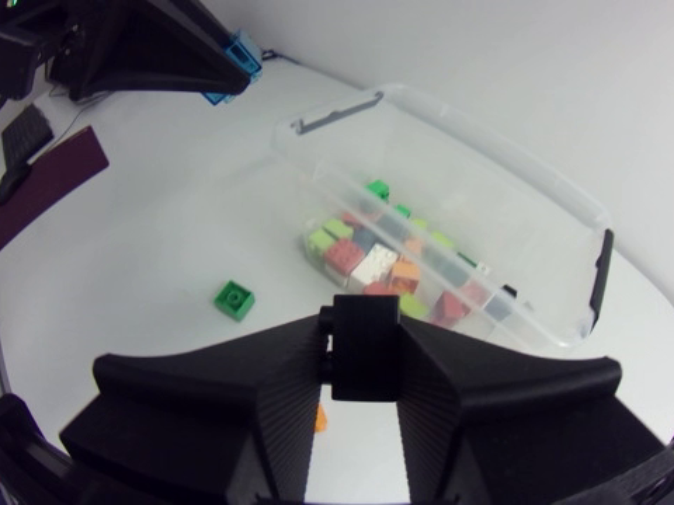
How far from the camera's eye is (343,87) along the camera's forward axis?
27.25 inches

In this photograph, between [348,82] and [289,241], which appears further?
[348,82]

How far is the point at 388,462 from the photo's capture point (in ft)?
0.820

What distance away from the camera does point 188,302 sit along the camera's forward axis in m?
0.335

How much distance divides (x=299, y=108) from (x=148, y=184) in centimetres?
33.8

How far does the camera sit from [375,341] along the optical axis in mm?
89

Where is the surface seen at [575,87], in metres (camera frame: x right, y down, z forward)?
(0.388, -0.270, 0.364)

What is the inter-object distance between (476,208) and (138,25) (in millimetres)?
349

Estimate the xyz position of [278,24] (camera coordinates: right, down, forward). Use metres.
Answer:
(-0.183, -0.653, 0.741)

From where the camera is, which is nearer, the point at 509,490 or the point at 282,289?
the point at 509,490

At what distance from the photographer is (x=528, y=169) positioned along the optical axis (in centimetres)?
26.6

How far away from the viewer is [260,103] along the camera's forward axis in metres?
0.618

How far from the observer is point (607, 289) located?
384mm

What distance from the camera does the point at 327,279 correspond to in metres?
0.369

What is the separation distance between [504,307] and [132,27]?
0.716 ft

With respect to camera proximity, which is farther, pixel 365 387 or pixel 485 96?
pixel 485 96

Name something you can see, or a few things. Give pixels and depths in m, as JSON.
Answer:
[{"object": "black brick", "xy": [364, 368], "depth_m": 0.088}]

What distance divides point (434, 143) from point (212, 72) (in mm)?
283
